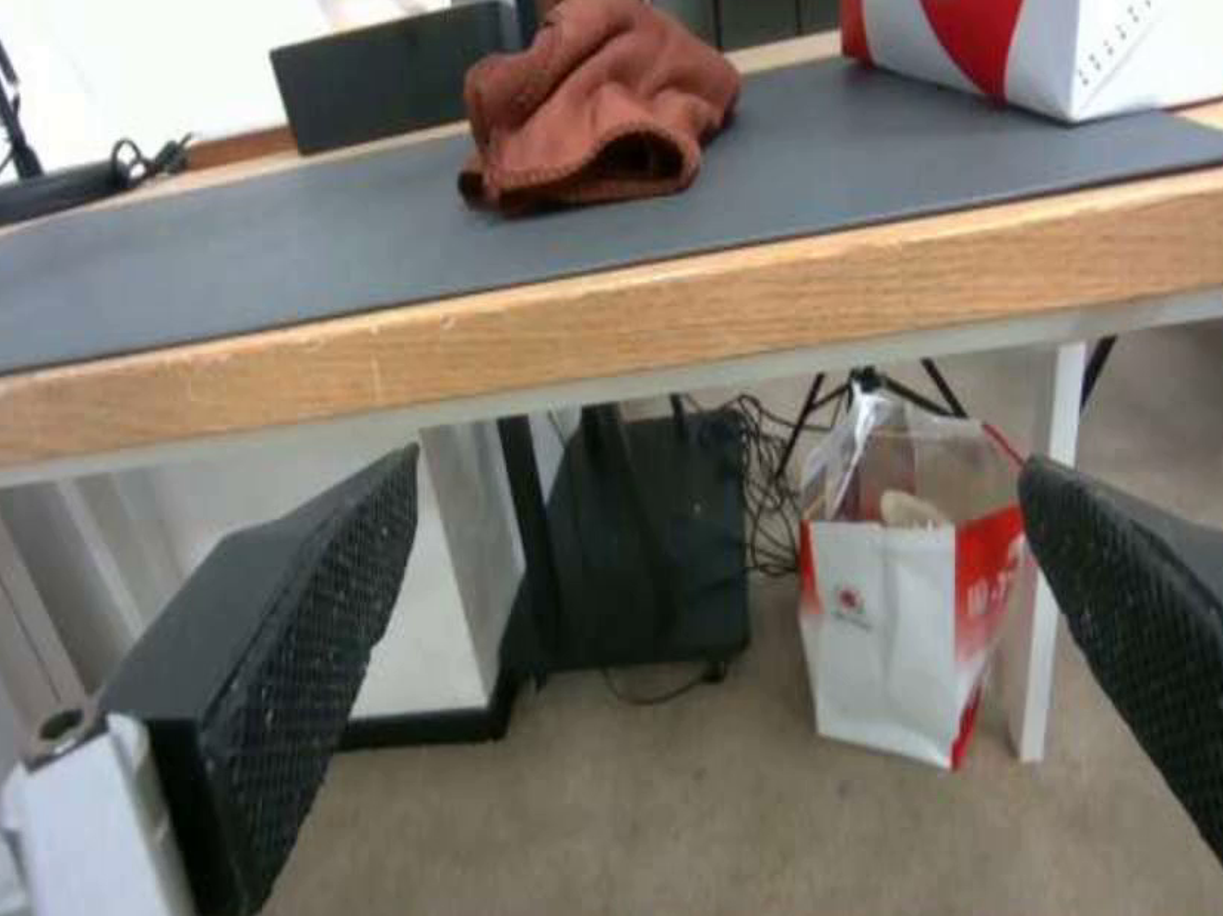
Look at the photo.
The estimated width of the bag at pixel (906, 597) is twenty-eight centimetres.
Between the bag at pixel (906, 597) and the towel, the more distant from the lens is the bag.
